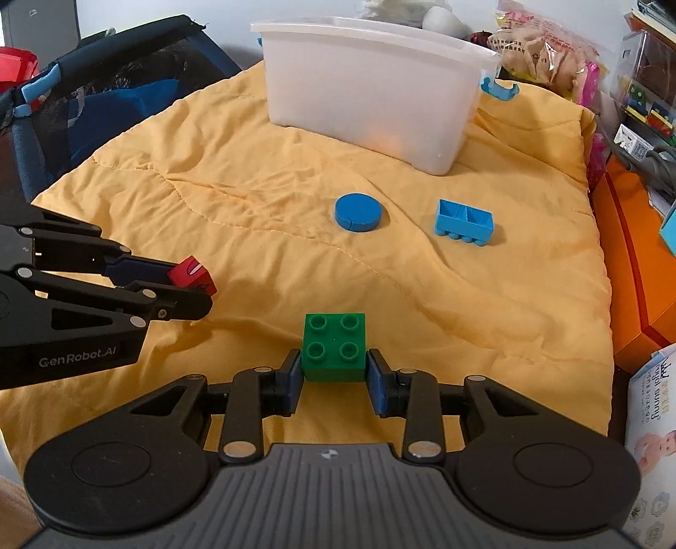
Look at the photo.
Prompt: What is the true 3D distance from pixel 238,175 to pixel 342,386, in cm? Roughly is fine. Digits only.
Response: 23

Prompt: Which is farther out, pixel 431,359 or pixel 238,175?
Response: pixel 238,175

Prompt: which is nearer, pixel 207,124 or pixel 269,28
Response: pixel 269,28

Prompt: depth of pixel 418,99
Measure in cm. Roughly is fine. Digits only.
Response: 26

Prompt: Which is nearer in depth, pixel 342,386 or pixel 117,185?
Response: pixel 342,386

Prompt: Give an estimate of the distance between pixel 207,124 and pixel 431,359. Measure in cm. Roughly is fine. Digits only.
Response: 37

